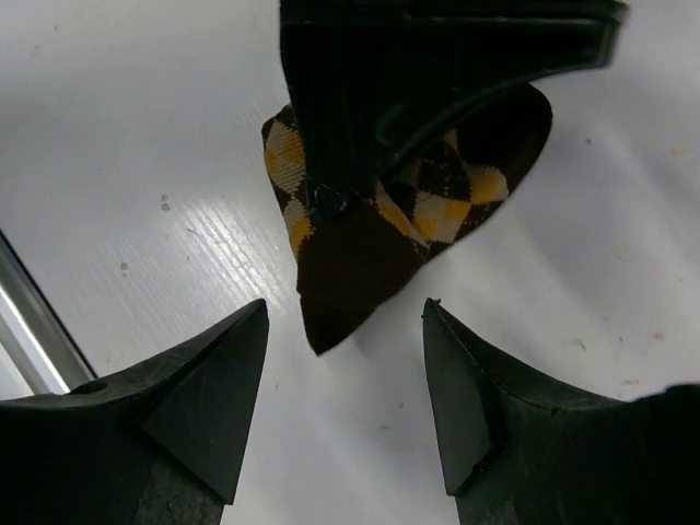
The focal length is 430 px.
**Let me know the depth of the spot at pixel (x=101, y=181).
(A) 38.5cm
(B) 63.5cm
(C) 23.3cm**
C

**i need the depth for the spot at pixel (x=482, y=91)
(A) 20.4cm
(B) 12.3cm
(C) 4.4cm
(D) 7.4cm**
B

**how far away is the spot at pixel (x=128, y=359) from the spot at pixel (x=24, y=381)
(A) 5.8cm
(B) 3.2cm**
A

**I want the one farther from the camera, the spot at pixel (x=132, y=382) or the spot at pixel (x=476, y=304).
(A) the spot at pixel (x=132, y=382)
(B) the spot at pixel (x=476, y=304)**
B

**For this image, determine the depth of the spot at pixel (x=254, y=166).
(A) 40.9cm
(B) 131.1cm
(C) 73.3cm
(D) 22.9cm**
D

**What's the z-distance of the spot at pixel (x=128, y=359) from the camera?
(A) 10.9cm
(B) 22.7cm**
B

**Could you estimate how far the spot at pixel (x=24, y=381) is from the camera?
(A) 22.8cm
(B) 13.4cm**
A

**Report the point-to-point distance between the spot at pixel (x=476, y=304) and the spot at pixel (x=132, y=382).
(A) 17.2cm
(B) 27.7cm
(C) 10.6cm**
A

